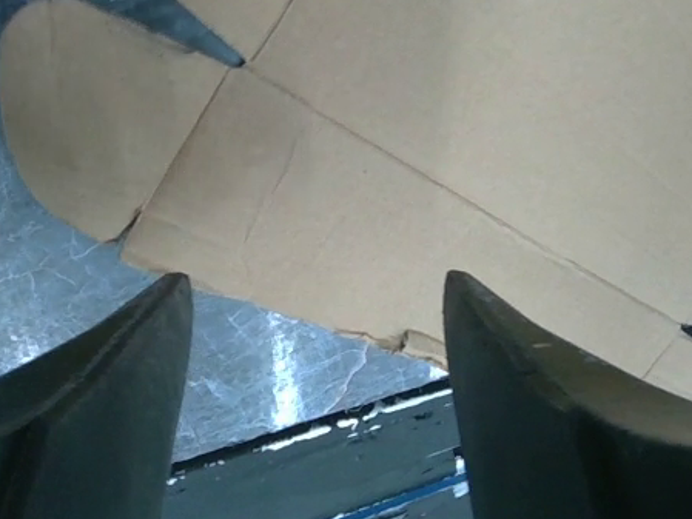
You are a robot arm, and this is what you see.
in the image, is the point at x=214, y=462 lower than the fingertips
yes
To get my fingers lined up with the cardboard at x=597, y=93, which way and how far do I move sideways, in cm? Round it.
9 centimetres right
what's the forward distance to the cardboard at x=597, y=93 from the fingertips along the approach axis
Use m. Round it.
0.08 metres
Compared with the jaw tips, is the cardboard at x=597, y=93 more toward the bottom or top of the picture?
top
